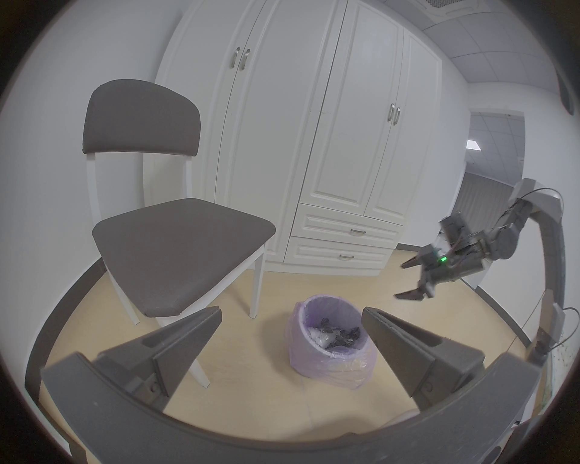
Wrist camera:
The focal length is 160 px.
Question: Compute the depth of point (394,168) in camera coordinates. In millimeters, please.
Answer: about 757 millimeters

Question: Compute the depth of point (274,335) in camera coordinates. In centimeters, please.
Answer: about 56.1 centimeters

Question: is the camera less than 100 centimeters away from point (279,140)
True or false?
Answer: true

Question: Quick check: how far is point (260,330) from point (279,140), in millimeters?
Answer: about 804 millimeters

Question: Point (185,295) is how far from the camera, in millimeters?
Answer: about 171 millimeters

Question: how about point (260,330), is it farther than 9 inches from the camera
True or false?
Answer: true

